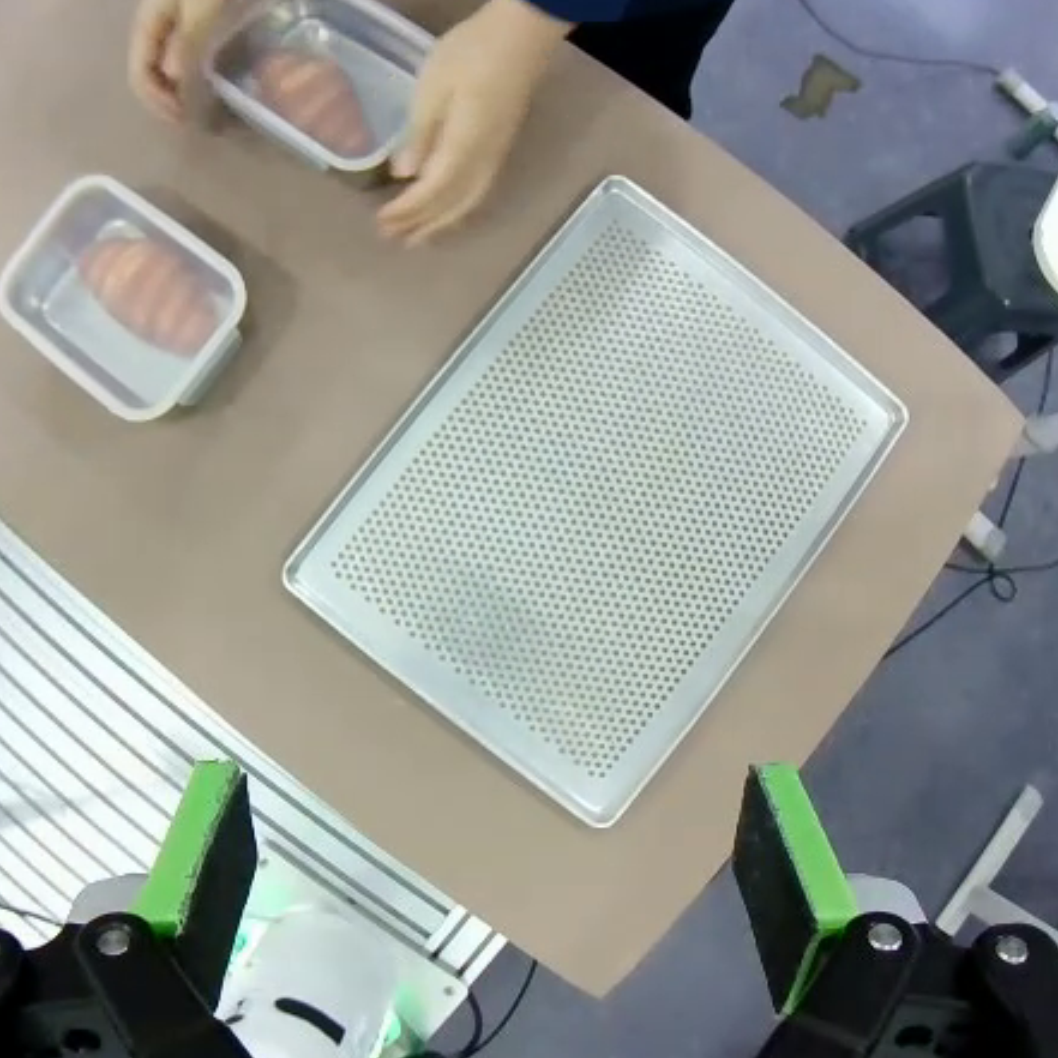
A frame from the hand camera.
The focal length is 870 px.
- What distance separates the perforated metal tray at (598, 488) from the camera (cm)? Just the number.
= 63.4
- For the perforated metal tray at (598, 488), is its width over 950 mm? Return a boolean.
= false
